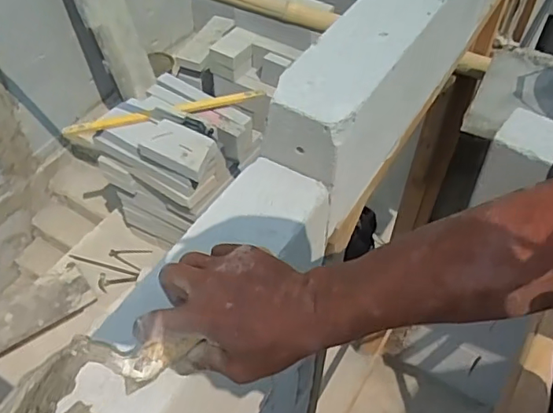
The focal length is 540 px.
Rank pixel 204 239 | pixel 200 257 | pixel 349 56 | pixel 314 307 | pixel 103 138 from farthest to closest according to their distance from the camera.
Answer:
pixel 103 138 > pixel 349 56 > pixel 204 239 > pixel 200 257 > pixel 314 307

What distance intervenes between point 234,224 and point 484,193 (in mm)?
526

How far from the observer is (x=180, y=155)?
2.490 metres

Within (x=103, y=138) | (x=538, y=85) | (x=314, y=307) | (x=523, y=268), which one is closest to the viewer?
(x=523, y=268)

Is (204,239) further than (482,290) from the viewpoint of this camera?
Yes

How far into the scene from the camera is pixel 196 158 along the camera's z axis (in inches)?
97.00

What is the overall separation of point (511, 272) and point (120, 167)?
8.922 feet

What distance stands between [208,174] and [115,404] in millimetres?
2163

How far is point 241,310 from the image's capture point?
14.49 inches

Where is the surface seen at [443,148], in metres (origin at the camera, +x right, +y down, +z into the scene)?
(0.495, -0.176, 1.588)

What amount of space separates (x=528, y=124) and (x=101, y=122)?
2.270 meters

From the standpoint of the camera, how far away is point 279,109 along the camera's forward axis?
0.568 m

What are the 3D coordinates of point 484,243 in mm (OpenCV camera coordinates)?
(132, 23, 343)

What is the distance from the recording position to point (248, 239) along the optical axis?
0.556m

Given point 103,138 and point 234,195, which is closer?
point 234,195

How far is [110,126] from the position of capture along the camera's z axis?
2680 mm

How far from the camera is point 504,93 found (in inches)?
43.74

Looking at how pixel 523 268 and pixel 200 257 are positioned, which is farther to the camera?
pixel 200 257

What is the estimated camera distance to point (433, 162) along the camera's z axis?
1625mm

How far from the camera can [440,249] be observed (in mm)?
354

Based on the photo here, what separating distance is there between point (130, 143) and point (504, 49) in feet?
5.889

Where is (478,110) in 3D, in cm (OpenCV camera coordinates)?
(41.2, -19.8, 108.6)

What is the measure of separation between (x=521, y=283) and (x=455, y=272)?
40mm
